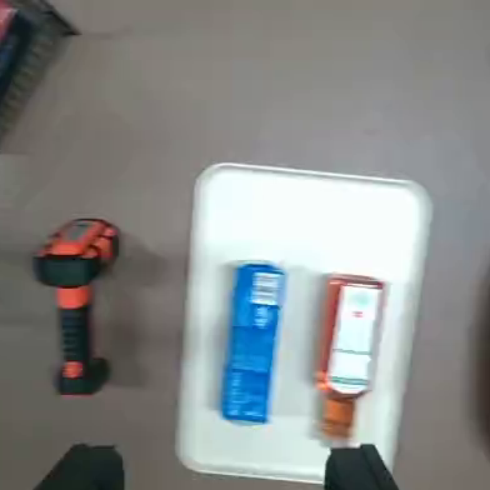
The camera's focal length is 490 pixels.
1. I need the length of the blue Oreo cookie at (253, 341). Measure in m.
It comes to about 0.179 m.
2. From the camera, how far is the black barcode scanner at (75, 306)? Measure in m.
The depth is 0.500 m.
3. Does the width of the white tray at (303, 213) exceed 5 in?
Yes.
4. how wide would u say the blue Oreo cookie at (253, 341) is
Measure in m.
It measures about 0.053 m.
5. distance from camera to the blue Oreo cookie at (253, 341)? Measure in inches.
It's about 20.8 in away.
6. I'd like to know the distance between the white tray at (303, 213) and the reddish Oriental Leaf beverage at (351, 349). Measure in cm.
About 16.6 cm, straight-line.
